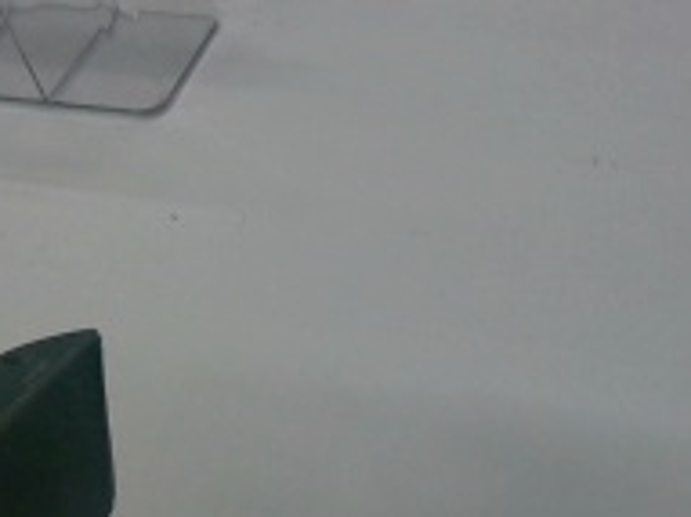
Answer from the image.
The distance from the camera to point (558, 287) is 21.1 centimeters.
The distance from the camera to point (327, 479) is 18.0 centimeters.
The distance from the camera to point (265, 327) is 21.1 centimeters.
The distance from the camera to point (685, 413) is 18.2 centimeters.
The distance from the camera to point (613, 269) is 21.3 centimeters.
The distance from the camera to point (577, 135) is 25.0 centimeters.
